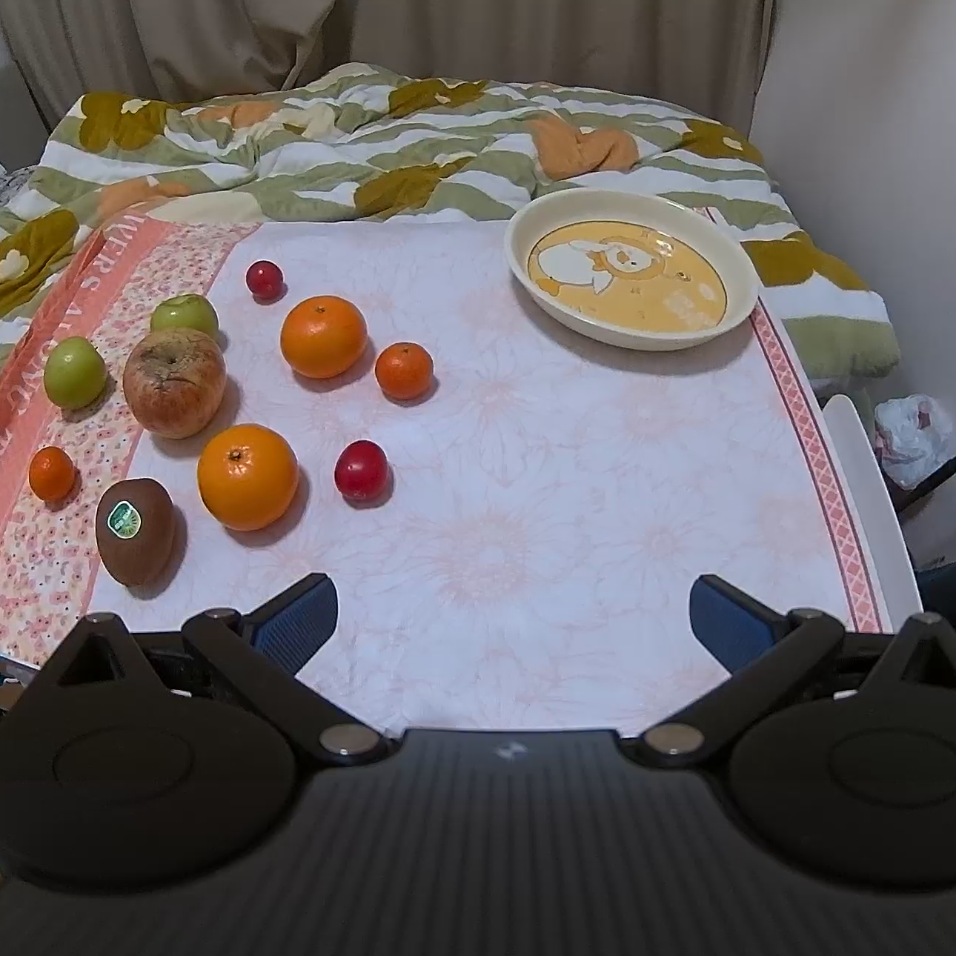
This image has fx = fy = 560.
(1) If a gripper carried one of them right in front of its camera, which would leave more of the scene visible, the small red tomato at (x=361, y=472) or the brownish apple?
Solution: the small red tomato
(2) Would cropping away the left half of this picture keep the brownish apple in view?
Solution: no
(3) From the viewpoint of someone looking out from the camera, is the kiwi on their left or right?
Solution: left
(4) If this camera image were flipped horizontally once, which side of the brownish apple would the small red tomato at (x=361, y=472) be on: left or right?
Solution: left
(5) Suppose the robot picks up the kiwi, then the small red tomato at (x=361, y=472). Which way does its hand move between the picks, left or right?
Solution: right
